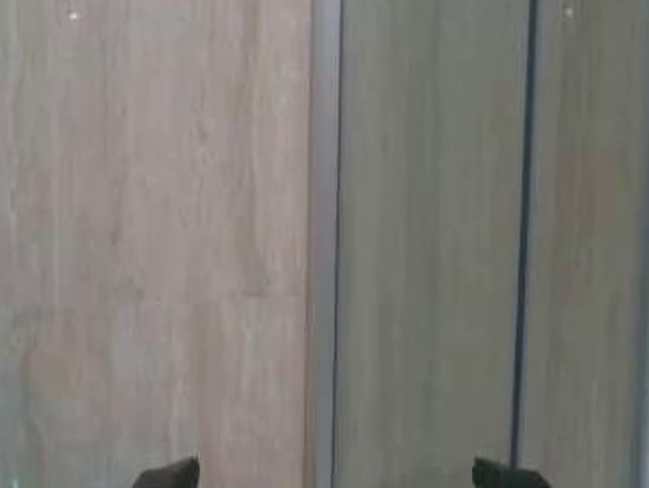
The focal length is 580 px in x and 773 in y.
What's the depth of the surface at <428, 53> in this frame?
57.1 cm.
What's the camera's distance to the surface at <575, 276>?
41.3 cm.
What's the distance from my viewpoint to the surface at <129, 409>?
70.2 cm.
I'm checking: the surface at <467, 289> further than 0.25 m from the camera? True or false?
True.
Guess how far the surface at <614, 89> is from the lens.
39.7 cm.
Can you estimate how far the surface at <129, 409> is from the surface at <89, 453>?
6.3 cm.
